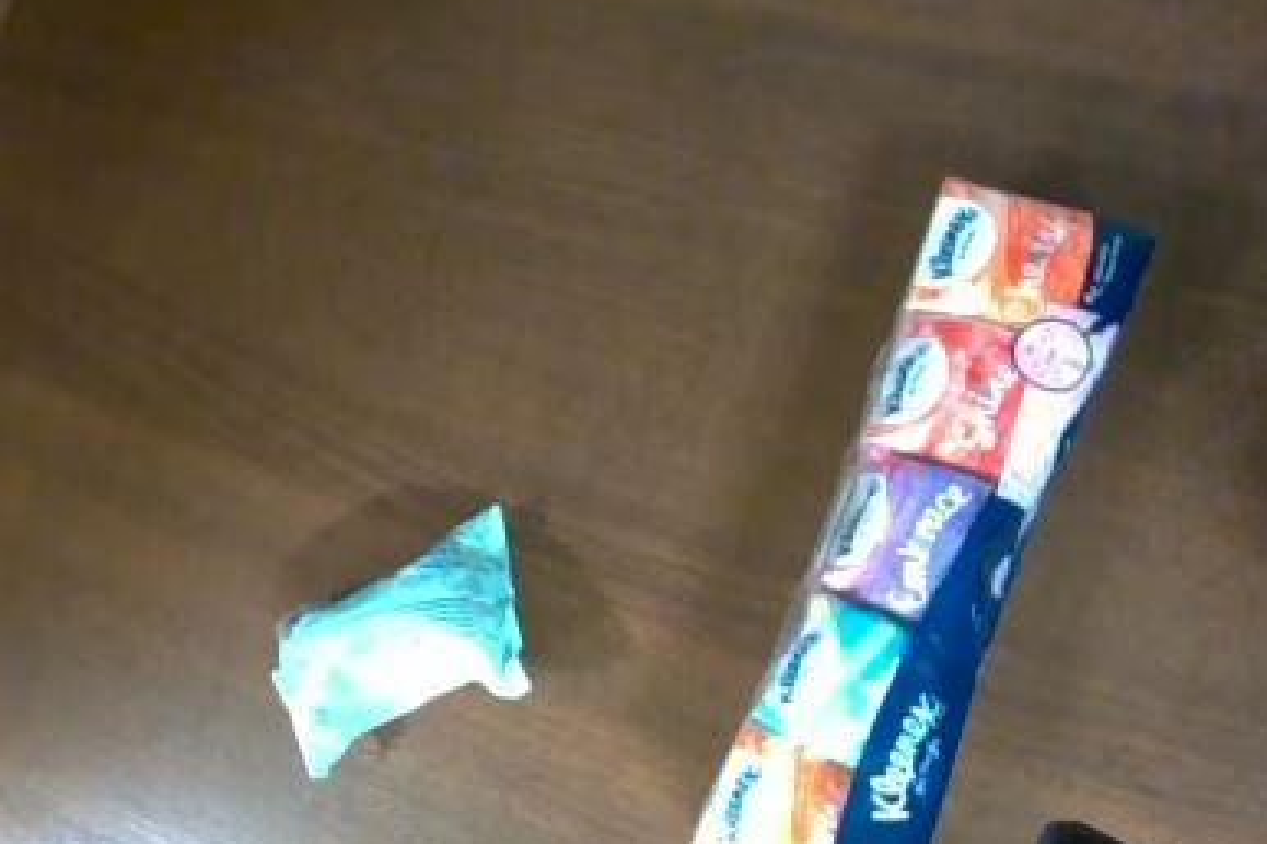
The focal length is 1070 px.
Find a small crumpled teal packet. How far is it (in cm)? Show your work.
Position in the image: (402, 642)
Edge pixels: (276, 694), (516, 597)
Span in the image = √((516 − 276)² + (694 − 597)²) = 259 px
Actual span ≈ 11.1 cm
Distance from the camera = focal length × actual span ÷ span in the image = 1070 × 11.1 ÷ 259 = 45.9 cm
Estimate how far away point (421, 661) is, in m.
0.44
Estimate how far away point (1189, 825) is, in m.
0.38
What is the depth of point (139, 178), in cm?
56.8
